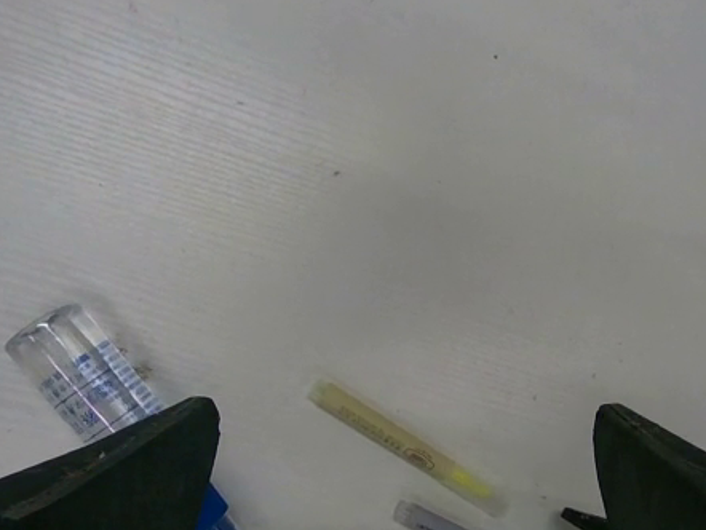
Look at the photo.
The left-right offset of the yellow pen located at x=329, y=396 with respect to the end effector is 4.0 centimetres to the left.
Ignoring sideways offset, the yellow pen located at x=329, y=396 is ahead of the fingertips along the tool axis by 8.7 centimetres.
